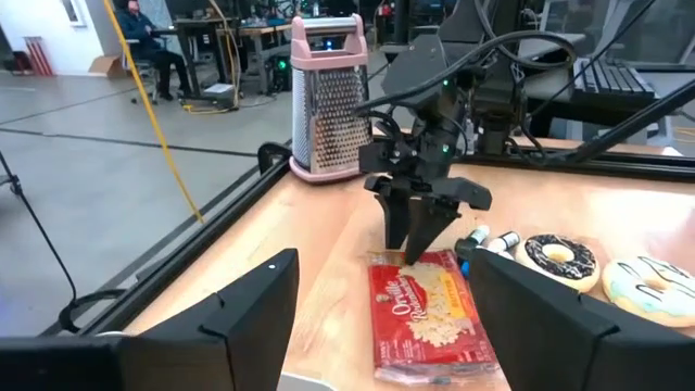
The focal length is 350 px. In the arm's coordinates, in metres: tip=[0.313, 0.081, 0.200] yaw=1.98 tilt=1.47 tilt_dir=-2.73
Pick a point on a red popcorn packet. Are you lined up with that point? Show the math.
Red popcorn packet: pixel (432, 348)
Going straight down, the gripper lands: below the picture
Offset right in the picture ≈ 0.051 m
Offset up in the picture ≈ 0.118 m
Picture right, in the arm's axes = (cos(yaw), sin(yaw)) = (cos(1.98), sin(1.98)) = (-0.398, 0.917)
Picture up, in the arm's axes = (-sin(yaw), cos(yaw)) = (-0.917, -0.398)
Move = offset right * picture right + offset up * picture up = 0.051 * (-0.398, 0.917) + 0.118 * (-0.917, -0.398) = (-0.129, 0.000) m
New position = tip + move = (0.313, 0.081) + (-0.129, 0.000) = (0.184, 0.081) m
Length of the move = sqrt((-0.129)^2 + 0.000^2) = 0.129 m
Lined up (within 0.02 m)? 0.129 >= 0.02, so no
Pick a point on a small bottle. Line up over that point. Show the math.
Small bottle: pixel (507, 240)
Going straight down, the gripper lands: below the picture
Offset right in the picture ≈ 0.174 m
Offset up in the picture ≈ 0.272 m
Picture right, in the arm's axes = (cos(yaw), sin(yaw)) = (cos(1.98), sin(1.98)) = (-0.398, 0.917)
Picture up, in the arm's axes = (-sin(yaw), cos(yaw)) = (-0.917, -0.398)
Move = offset right * picture right + offset up * picture up = 0.174 * (-0.398, 0.917) + 0.272 * (-0.917, -0.398) = (-0.319, 0.051) m
New position = tip + move = (0.313, 0.081) + (-0.319, 0.051) = (-0.006, 0.132) m
Length of the move = sqrt((-0.319)^2 + 0.051^2) = 0.323 m
Lined up to begin with (within 0.02 m)? 0.323 >= 0.02, so no
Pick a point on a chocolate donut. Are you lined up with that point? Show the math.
Chocolate donut: pixel (558, 256)
Going straight down, the gripper lands: below the picture
Offset right in the picture ≈ 0.210 m
Offset up in the picture ≈ 0.226 m
Picture right, in the arm's axes = (cos(yaw), sin(yaw)) = (cos(1.98), sin(1.98)) = (-0.398, 0.917)
Picture up, in the arm's axes = (-sin(yaw), cos(yaw)) = (-0.917, -0.398)
Move = offset right * picture right + offset up * picture up = 0.210 * (-0.398, 0.917) + 0.226 * (-0.917, -0.398) = (-0.291, 0.103) m
New position = tip + move = (0.313, 0.081) + (-0.291, 0.103) = (0.022, 0.184) m
Length of the move = sqrt((-0.291)^2 + 0.103^2) = 0.309 m
Lined up (within 0.02 m)? 0.309 >= 0.02, so no
